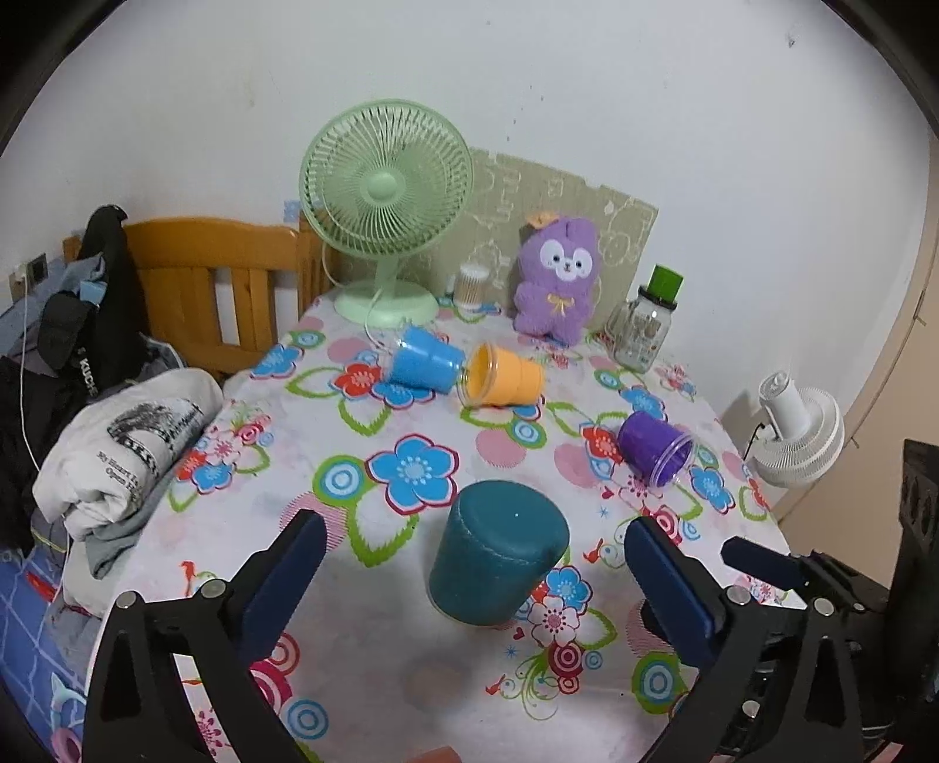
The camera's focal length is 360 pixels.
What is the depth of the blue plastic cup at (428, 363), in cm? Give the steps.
Actual size ≈ 7.6 cm
Edge pixels: (394, 351), (459, 374)
Size in the image = √((459 − 394)² + (374 − 351)²) = 69 px
Depth = focal length × actual size / size in the image = 360 × 7.6 / 69 = 39.7 cm
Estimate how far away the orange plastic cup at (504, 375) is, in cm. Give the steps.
Actual size ≈ 6.3 cm
Edge pixels: (492, 405), (514, 353)
Size in the image = √((514 − 492)² + (405 − 353)²) = 56 px
Depth = focal length × actual size / size in the image = 360 × 6.3 / 56 = 40.5 cm
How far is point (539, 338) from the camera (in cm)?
60.4
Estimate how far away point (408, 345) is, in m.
0.38
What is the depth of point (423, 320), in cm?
56.0
